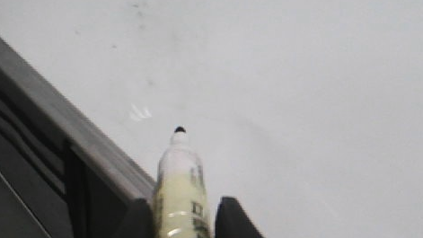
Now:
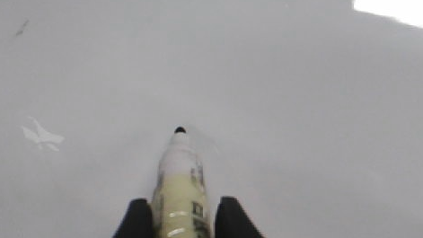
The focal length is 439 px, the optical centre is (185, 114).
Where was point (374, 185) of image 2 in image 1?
out of view
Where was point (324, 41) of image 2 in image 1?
out of view
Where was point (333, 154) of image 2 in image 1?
out of view
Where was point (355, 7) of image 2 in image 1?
out of view
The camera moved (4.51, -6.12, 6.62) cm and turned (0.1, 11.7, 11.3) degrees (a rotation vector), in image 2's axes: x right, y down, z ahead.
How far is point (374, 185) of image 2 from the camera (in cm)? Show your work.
Same point in image 1: out of view, so can't triangulate
Depth ≈ 16.7 cm
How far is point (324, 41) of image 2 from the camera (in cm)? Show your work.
Same point in image 1: out of view, so can't triangulate
Depth ≈ 18.2 cm
